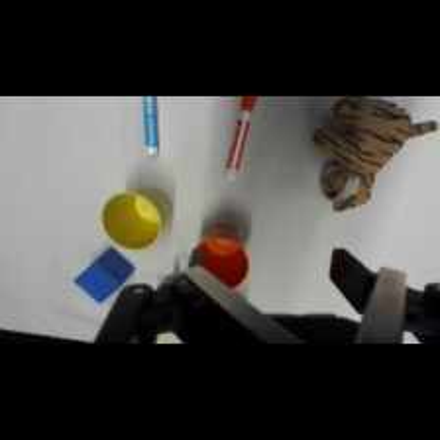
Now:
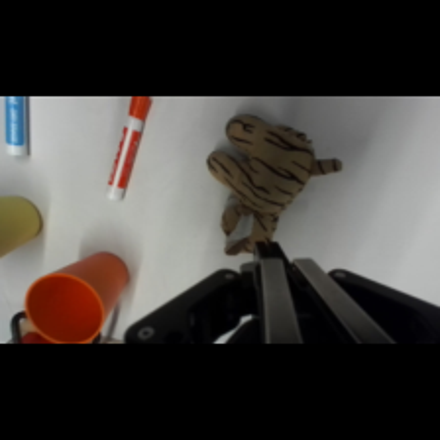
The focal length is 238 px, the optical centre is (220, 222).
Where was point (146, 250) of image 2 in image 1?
[255, 218]
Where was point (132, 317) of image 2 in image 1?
hidden
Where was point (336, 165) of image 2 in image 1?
[433, 126]
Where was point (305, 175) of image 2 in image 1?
[404, 138]
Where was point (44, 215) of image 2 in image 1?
[172, 200]
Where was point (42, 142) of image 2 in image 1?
[169, 142]
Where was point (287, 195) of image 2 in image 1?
[387, 156]
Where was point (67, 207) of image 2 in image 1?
[190, 191]
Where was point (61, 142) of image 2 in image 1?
[184, 139]
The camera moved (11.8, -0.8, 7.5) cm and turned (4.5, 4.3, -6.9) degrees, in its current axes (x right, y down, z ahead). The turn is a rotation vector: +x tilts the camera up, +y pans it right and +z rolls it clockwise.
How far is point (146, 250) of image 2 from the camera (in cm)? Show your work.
In image 1: (255, 218)
Lens distortion: small
Corrected for the turn = (255, 218) rotated by (-4.5, -4.3, 6.9) degrees = (236, 240)
Shift in x = 236 - 146 = 90 px
Pixels from centre = 236 - 220 = 16 px
Depth = (focal length × move right - pixels from centre × move ahead) / shift = (238 × 11.8 - 16 × 7.5) / 90 = (2808.4 - 120) / 90 = 2688.4 / 90 = 29.9 cm
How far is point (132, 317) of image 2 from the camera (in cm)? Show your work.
In image 1: hidden, so can't triangulate
Depth ≈ 32.2 cm
